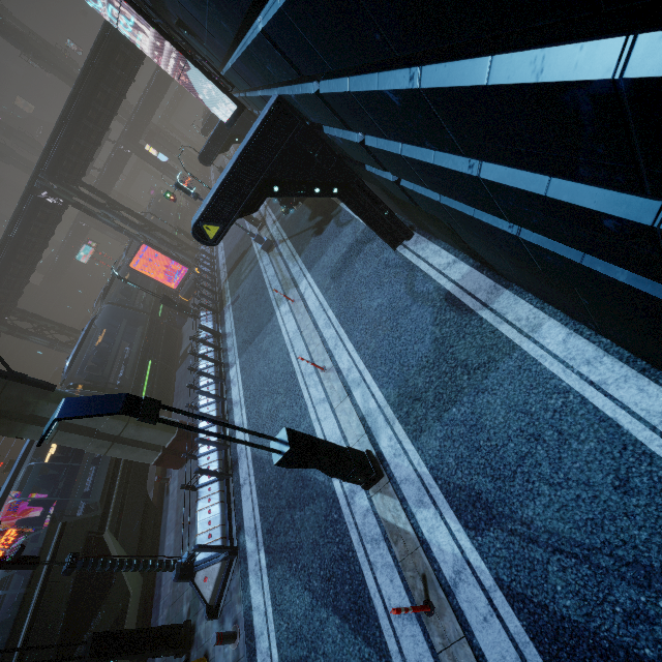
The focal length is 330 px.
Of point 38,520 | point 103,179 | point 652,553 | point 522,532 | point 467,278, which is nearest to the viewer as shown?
point 652,553

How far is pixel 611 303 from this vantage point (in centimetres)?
315

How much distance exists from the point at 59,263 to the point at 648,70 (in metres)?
69.5

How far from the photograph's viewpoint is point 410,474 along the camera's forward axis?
6.52 metres

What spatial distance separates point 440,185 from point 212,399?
1264 centimetres

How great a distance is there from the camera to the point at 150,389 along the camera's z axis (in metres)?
18.5

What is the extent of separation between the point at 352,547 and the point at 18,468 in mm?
13756

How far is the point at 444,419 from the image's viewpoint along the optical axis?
650 cm

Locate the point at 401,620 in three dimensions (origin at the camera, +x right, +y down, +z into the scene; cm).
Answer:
(118, 482, 552)

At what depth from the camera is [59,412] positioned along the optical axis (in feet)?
13.3

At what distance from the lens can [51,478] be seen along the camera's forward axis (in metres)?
13.9

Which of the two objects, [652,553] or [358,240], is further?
[358,240]

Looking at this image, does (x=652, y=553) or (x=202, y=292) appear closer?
(x=652, y=553)

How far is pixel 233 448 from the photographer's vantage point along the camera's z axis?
11812mm

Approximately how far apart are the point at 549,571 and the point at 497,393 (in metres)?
2.60

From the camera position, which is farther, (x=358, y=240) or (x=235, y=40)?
(x=358, y=240)

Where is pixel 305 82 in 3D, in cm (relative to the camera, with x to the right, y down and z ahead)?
(-39, -381, 507)

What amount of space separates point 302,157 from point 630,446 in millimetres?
7881

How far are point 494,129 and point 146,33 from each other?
96.4ft

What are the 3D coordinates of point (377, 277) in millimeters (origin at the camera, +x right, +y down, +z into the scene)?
(1393, -1612, 10016)

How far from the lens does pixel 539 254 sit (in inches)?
138

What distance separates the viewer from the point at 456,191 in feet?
12.4

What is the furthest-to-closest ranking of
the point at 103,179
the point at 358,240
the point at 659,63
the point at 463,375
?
1. the point at 103,179
2. the point at 358,240
3. the point at 463,375
4. the point at 659,63
